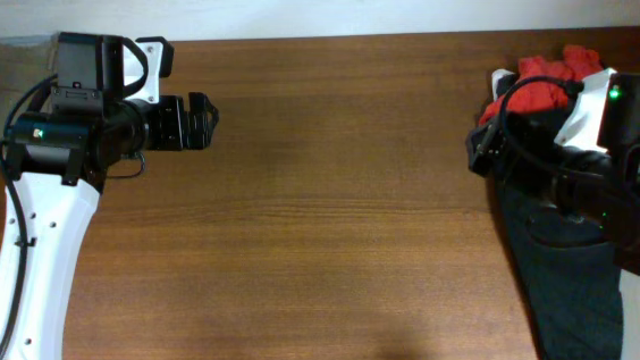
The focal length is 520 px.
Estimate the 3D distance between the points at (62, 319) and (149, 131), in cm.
23.0
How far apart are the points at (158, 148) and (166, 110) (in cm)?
4.7
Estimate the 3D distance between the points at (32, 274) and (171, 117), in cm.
25.3
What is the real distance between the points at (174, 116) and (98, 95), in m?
0.12
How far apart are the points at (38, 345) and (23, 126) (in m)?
0.18
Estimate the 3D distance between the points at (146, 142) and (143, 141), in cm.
0.9
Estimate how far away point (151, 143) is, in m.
0.60
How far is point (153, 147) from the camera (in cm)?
61.8
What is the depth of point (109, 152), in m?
0.48
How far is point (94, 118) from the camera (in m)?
0.46
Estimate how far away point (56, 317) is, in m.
0.42
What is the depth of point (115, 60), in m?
0.51
